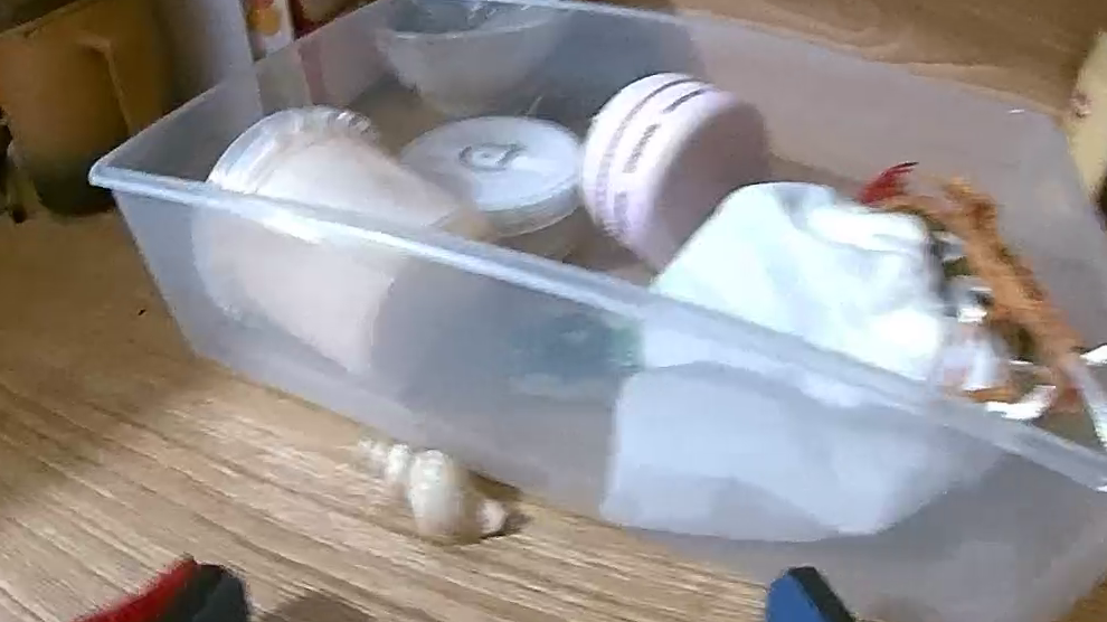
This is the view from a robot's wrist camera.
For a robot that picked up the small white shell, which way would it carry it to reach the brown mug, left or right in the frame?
left
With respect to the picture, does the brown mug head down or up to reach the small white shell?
down
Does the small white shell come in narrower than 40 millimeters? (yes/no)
yes
